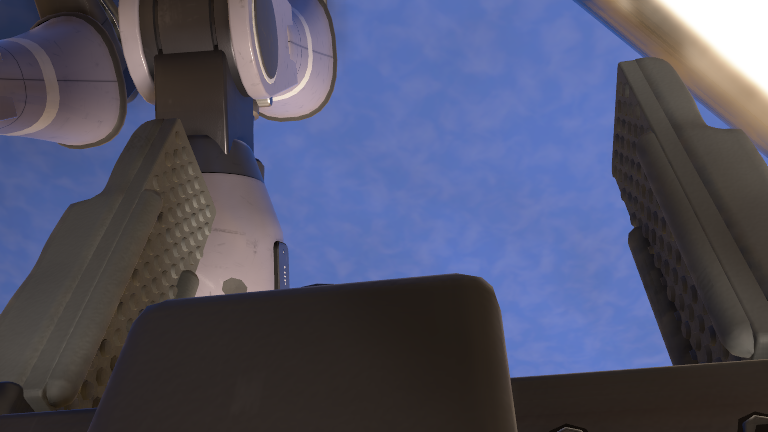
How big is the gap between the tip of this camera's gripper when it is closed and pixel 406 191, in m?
1.017

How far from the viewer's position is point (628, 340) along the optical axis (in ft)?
4.610

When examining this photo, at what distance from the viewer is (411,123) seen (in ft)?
3.569

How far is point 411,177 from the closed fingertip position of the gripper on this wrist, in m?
0.999

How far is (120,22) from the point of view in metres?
0.512

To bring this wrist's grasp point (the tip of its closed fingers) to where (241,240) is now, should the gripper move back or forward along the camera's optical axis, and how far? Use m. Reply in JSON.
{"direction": "forward", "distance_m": 0.325}

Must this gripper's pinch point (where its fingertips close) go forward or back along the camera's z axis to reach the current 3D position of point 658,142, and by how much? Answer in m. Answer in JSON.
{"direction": "back", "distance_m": 0.038}

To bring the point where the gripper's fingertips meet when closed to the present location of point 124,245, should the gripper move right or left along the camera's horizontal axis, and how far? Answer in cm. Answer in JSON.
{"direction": "left", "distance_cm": 4.9}

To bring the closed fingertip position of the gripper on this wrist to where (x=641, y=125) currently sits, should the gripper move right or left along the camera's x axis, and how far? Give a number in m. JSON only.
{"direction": "right", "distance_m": 0.044}

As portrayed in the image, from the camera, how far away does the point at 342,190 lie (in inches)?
46.23

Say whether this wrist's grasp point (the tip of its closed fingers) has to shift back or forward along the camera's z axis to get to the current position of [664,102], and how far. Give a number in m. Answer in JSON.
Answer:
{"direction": "back", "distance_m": 0.030}

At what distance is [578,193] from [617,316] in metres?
0.331

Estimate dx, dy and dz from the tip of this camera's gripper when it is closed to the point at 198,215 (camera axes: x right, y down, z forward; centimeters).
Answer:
(-4.6, 1.7, 0.2)

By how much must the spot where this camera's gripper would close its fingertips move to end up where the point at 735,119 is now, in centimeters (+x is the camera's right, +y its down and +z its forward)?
(7.9, -0.6, 0.4)

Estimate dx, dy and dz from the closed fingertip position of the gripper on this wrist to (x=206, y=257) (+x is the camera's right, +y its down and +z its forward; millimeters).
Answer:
(-124, 45, 312)

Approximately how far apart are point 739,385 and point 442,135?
104.4 cm

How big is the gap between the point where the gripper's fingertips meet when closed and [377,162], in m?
0.982

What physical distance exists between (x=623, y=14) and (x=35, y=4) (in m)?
1.025

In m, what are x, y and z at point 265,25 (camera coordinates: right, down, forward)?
(-0.094, -0.151, 0.546)

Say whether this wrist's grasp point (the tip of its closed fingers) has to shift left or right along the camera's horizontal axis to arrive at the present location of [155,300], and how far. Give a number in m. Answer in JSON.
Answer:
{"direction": "left", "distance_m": 0.048}
